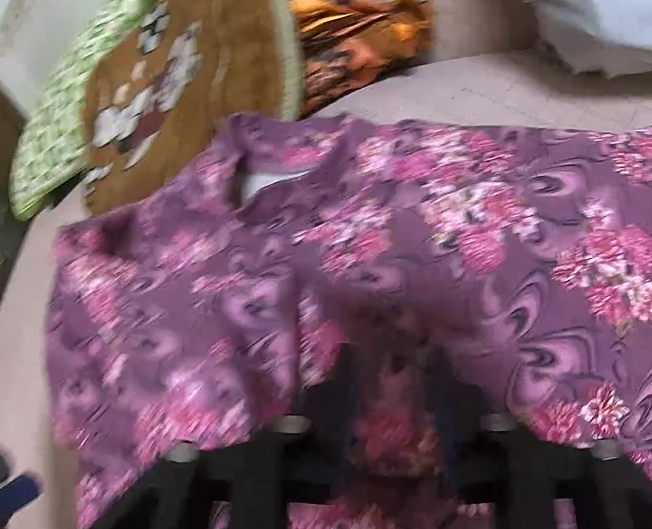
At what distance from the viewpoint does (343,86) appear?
1.031ft

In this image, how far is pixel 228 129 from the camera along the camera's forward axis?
0.249m

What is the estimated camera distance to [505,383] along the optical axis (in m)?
0.134

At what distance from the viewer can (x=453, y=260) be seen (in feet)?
0.569

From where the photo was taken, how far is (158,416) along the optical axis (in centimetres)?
17.9

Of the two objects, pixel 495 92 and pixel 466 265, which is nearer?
pixel 466 265

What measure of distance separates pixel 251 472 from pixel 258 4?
1.182ft

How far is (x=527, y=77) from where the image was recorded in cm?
23.9

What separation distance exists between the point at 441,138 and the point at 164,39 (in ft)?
1.295

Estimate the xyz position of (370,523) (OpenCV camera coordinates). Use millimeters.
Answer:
(14, 111, 127)

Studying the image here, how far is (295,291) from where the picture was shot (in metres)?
0.207

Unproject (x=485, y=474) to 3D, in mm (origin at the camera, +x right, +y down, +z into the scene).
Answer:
(31, 44, 61)

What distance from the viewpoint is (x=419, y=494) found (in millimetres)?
126

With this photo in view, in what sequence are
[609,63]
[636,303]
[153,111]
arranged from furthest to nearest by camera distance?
1. [153,111]
2. [609,63]
3. [636,303]

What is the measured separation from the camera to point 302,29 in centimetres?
28.3

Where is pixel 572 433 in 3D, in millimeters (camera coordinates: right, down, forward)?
(95, 69, 109)

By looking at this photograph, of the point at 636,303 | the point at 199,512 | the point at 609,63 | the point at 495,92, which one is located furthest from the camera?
the point at 495,92

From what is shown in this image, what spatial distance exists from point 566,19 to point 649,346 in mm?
200

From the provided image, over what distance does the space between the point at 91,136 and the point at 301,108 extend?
34.1 cm

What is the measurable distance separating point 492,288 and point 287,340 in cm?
10.8

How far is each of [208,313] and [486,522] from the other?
186 mm

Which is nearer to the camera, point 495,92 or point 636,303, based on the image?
point 636,303

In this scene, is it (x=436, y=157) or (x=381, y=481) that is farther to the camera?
(x=436, y=157)
